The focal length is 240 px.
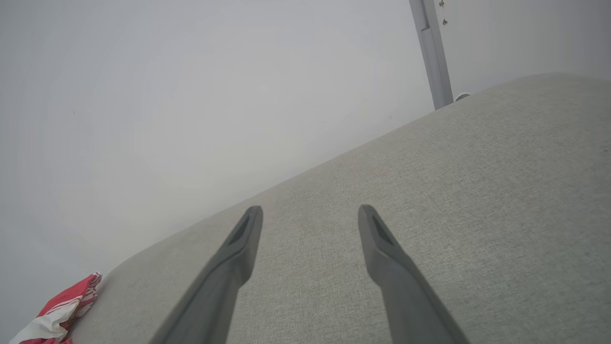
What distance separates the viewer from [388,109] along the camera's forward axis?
568 millimetres

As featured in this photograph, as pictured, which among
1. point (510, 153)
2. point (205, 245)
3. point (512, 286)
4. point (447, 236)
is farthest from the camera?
point (205, 245)

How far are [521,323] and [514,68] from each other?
0.679m

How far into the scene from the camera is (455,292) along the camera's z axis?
17.6 centimetres

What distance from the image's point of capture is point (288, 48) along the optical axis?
1.627 feet

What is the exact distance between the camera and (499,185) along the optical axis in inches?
8.79

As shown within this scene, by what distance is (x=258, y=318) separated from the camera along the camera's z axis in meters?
0.241

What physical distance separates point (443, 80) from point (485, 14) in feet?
0.534

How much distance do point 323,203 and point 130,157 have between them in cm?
55.7

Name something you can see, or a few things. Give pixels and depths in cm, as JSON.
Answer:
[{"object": "garment", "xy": [57, 311], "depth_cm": 42.9}]

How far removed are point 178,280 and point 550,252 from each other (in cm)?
44.7

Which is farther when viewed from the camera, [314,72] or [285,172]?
[285,172]

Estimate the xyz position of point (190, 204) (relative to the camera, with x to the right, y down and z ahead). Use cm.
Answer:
(-33.0, 9.8, 67.7)

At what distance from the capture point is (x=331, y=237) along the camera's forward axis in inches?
10.77

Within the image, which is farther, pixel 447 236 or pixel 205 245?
pixel 205 245

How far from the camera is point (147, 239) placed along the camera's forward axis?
0.735 m

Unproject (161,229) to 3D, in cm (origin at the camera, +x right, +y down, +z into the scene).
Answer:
(-44.3, 18.1, 71.8)

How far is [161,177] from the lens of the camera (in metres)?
0.631
